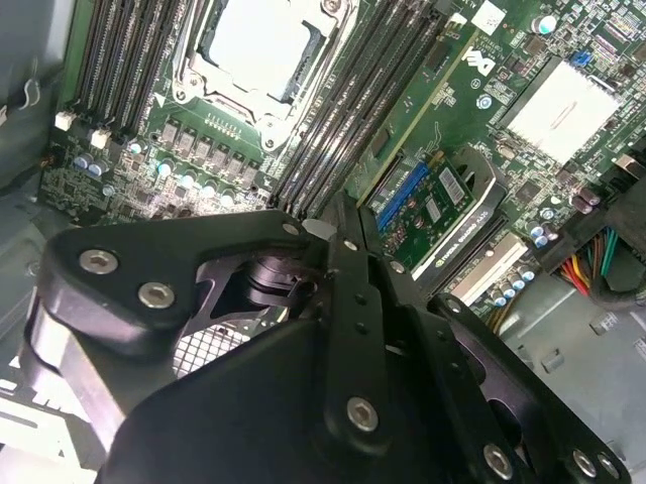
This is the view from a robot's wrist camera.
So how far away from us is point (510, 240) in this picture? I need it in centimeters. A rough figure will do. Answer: 26 centimeters.
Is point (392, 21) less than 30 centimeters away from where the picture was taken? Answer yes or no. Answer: Yes.
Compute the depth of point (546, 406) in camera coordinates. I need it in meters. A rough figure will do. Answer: 0.09 meters.
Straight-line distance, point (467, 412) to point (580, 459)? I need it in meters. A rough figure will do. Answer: 0.03 meters.
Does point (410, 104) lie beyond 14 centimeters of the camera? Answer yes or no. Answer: Yes.
